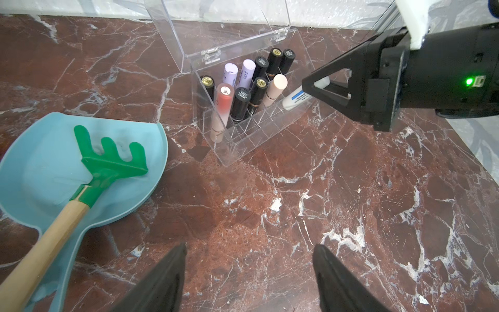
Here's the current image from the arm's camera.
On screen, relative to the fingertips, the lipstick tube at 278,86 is higher.
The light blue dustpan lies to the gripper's left.
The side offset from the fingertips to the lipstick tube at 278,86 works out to 38 mm right.
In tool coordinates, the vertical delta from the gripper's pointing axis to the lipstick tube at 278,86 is 61 mm up.
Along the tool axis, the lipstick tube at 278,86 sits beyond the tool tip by 173 mm.
